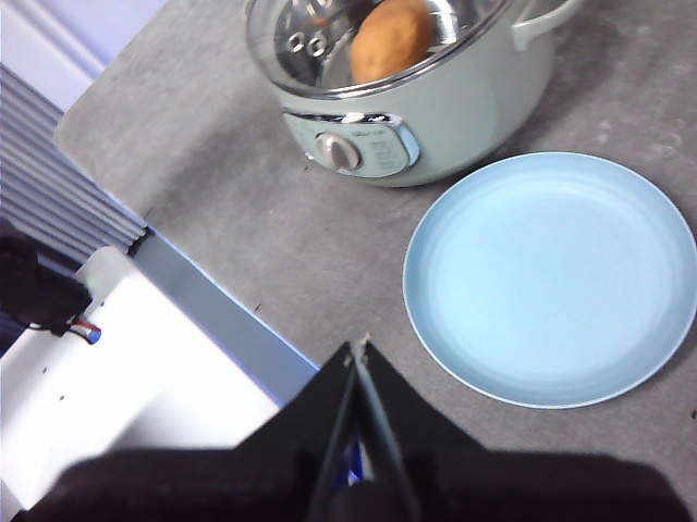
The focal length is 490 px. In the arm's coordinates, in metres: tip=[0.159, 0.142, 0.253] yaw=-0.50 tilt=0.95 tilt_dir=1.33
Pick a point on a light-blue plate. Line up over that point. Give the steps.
Light-blue plate: at (550, 266)
Going straight down, the gripper lands at: (476, 473)
Error right in the picture ≈ 0.073 m
Error up in the picture ≈ 0.141 m
Picture right, in the arm's axes = (cos(yaw), sin(yaw)) = (cos(-0.50), sin(-0.50)) = (0.878, -0.479)
Picture up, in the arm's axes = (-sin(yaw), cos(yaw)) = (0.479, 0.878)
Move = error right * picture right + error up * picture up = 0.073 * (0.878, -0.479) + 0.141 * (0.479, 0.878) = (0.132, 0.089) m
Target = tip + move = (0.159, 0.142) + (0.132, 0.089) = (0.291, 0.231) m
Distance to move = sqrt(0.132^2 + 0.089^2) = 0.159 m
Already lined up (within 0.02 m)? 0.159 >= 0.02, so no
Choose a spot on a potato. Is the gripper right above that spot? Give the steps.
Potato: at (393, 38)
Going straight down, the gripper lands at: (476, 473)
Error right in the picture ≈ -0.016 m
Error up in the picture ≈ 0.321 m
Picture right, in the arm's axes = (cos(yaw), sin(yaw)) = (cos(-0.50), sin(-0.50)) = (0.878, -0.479)
Picture up, in the arm's axes = (-sin(yaw), cos(yaw)) = (0.479, 0.878)
Move = error right * picture right + error up * picture up = -0.016 * (0.878, -0.479) + 0.321 * (0.479, 0.878) = (0.140, 0.290) m
Target = tip + move = (0.159, 0.142) + (0.140, 0.290) = (0.299, 0.432) m
Distance to move = sqrt(0.140^2 + 0.290^2) = 0.322 m
Lined up (within 0.02 m)? 0.322 >= 0.02, so no
